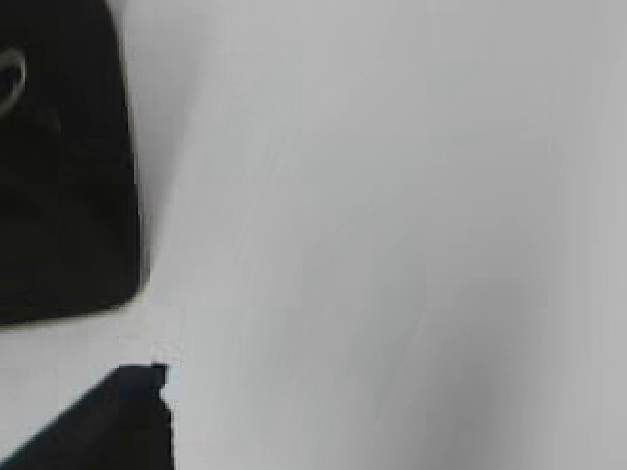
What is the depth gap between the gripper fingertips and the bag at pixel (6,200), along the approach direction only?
10.0 inches
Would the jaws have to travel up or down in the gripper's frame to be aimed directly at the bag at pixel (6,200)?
Down
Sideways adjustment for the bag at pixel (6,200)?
Left 6.3 inches
